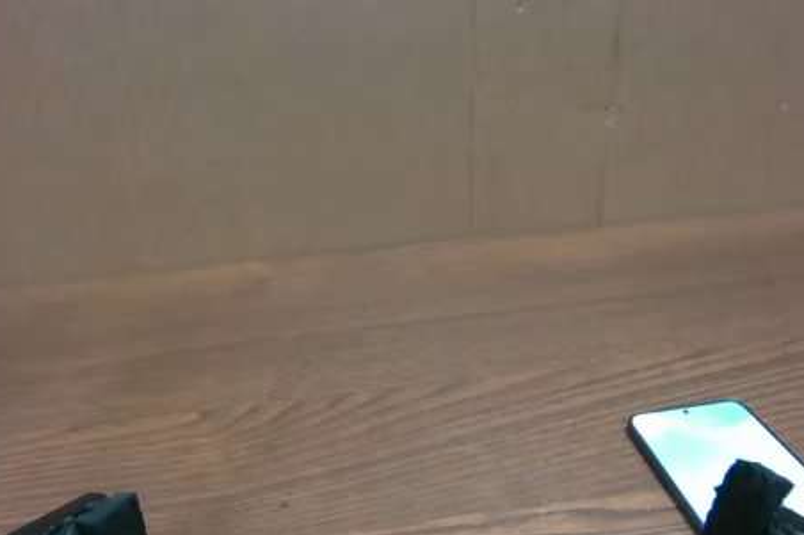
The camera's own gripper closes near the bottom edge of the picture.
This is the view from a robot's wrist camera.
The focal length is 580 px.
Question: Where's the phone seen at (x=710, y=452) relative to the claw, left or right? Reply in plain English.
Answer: Looks like right.

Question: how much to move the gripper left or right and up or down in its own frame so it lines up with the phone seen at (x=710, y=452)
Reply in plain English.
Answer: Go 172 mm right and 138 mm down.

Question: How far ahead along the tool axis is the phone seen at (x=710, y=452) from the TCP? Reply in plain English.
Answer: 190 mm more.

